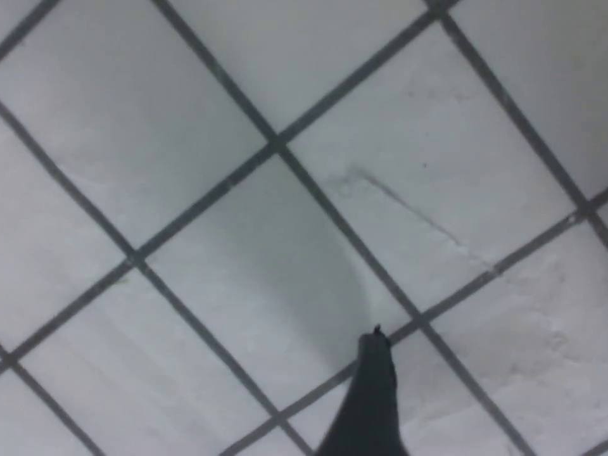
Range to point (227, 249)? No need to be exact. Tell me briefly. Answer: From where the picture was taken, point (227, 249) is about 0.12 m away.
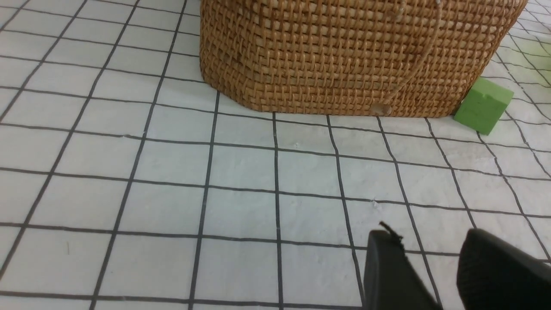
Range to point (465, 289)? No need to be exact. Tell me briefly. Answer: From where the picture was taken, point (465, 289) is about 0.11 m away.
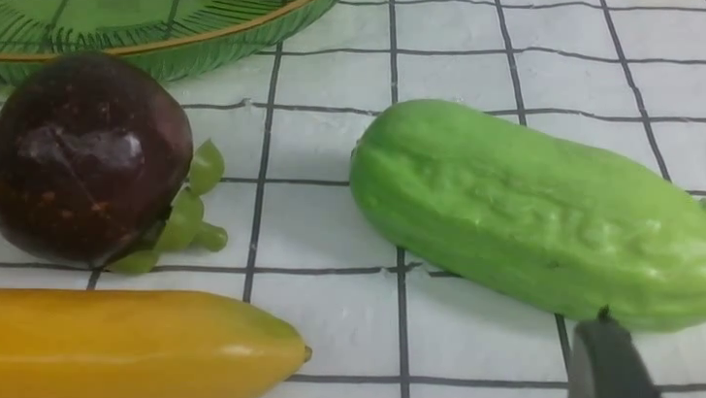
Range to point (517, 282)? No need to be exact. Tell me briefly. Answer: From where the picture was taken, point (517, 282) is about 0.26 m away.
